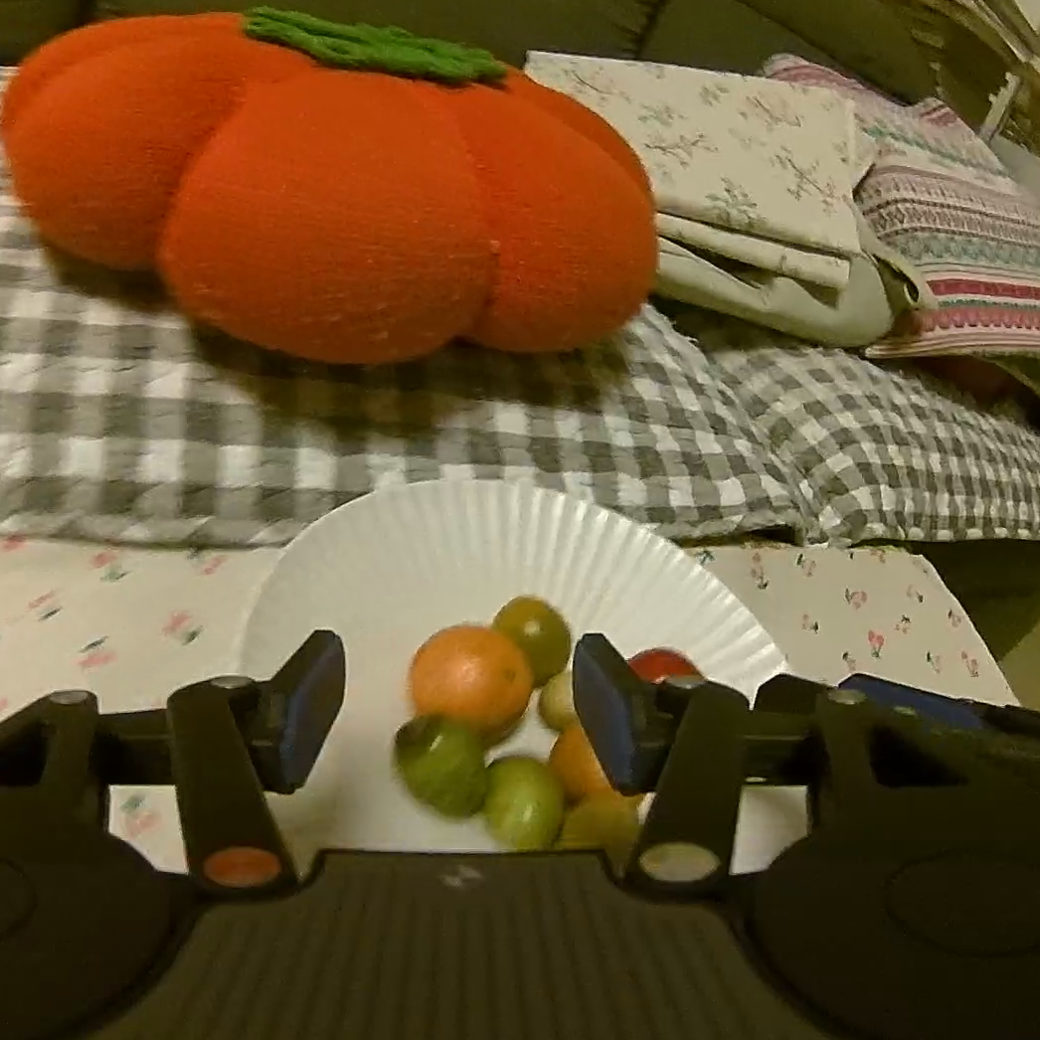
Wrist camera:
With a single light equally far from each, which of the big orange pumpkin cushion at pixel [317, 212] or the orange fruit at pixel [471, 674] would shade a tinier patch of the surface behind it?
the orange fruit
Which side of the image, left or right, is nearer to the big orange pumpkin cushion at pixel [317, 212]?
left
